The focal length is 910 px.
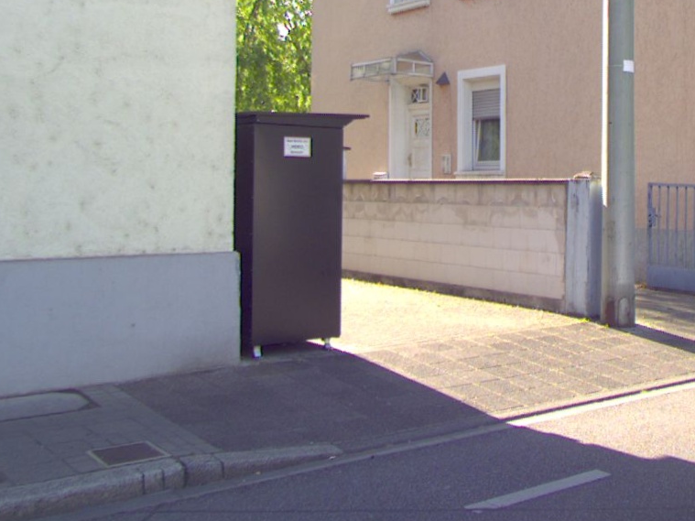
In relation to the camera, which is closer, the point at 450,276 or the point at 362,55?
the point at 450,276

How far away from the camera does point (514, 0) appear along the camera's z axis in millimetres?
15255

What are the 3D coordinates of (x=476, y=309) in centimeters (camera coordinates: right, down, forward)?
(145, 52, 1008)

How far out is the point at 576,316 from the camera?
9506 mm

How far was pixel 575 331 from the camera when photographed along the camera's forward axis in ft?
29.2

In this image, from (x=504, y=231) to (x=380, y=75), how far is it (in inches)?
338

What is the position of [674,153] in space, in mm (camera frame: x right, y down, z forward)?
(4743, -1483, 12662)

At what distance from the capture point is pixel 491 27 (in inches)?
622

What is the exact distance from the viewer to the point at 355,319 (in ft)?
31.4

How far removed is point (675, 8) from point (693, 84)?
45.0 inches

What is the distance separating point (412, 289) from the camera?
11766 millimetres

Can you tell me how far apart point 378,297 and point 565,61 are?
5730 millimetres

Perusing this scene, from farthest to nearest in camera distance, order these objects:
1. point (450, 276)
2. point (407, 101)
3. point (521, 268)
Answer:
point (407, 101) → point (450, 276) → point (521, 268)

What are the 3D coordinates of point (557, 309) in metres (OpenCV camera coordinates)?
(2.32, 0.52, 9.90)

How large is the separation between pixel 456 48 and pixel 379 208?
506 centimetres

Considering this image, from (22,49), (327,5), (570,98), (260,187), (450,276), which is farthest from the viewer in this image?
(327,5)

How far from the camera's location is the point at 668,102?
12.7 meters

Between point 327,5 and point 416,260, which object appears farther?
point 327,5

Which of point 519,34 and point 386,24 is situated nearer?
point 519,34

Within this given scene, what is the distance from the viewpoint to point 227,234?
736 cm

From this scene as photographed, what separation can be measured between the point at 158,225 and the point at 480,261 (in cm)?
512

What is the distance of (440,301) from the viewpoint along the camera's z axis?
10.6 metres

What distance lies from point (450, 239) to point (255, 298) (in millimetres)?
4659
